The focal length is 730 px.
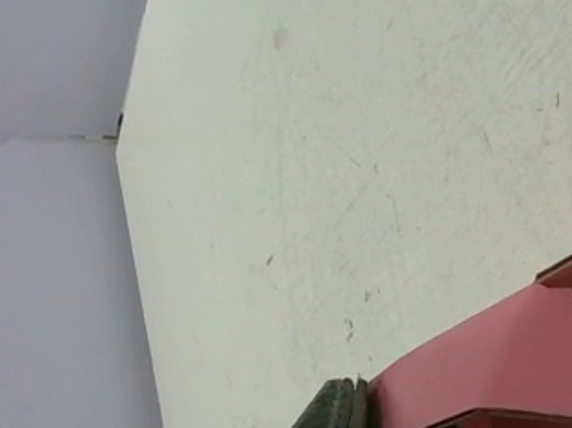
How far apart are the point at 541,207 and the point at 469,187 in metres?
0.038

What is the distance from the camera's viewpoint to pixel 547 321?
9.8cm

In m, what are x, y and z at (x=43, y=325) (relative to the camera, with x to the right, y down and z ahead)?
(-0.264, 0.124, 0.830)

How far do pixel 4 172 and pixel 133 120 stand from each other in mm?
193

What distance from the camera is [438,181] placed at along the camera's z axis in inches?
10.67

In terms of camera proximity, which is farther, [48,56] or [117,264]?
[117,264]

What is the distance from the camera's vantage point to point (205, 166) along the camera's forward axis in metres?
0.568

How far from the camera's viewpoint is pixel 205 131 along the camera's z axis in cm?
56.3

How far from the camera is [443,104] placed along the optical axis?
0.873 ft

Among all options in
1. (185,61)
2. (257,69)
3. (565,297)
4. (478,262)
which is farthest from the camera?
(185,61)

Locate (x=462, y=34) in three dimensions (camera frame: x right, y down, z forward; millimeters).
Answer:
(62, -63, 255)

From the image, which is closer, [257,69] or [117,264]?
[257,69]

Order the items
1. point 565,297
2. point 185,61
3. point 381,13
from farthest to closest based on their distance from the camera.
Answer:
1. point 185,61
2. point 381,13
3. point 565,297

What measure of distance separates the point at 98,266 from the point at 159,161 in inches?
8.79

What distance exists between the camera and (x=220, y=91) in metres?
0.524

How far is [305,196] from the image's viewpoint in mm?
392

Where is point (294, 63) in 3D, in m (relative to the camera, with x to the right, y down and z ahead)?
(0.006, -0.080, 0.399)

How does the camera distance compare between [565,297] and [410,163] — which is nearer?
[565,297]

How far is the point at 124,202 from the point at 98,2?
231mm

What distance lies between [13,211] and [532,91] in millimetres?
772

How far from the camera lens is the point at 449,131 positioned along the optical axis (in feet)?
0.865

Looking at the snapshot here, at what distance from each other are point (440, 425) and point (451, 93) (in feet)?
0.591

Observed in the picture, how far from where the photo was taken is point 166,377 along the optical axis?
73.5 cm
